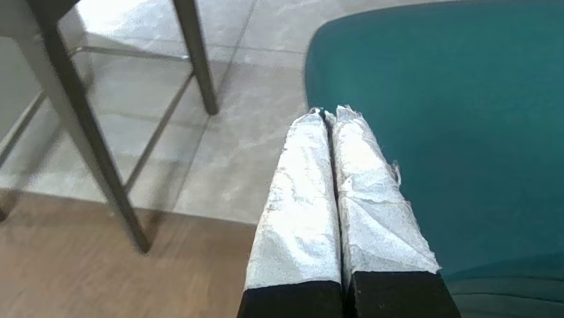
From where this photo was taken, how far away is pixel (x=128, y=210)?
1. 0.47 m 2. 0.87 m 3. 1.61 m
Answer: 2.
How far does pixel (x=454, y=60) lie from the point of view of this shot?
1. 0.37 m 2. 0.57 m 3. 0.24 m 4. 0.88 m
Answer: 1.
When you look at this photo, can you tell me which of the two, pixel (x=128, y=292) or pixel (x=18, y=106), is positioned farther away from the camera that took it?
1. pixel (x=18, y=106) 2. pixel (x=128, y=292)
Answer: 1.
